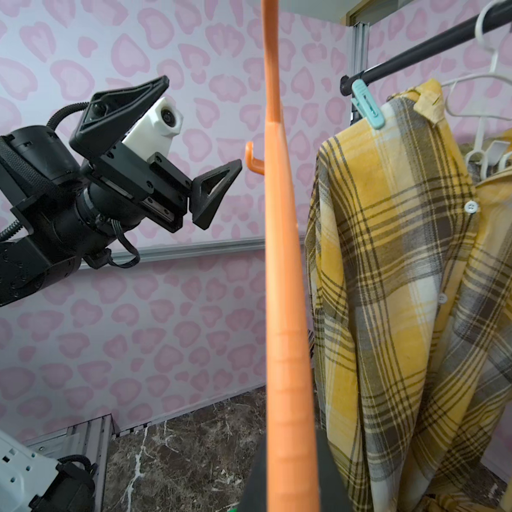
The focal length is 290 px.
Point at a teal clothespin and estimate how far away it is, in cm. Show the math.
Position in the image: (366, 106)
Edges: (352, 83), (379, 128)
Size in the image = sqrt((379 - 352)^2 + (128 - 83)^2) = 52 px
Actual size ≈ 5.9 cm
Depth = focal length * actual size / size in the image = 290 * 5.9 / 52 = 32.9 cm
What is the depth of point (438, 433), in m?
0.40
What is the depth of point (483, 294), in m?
0.34
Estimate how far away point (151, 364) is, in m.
0.76
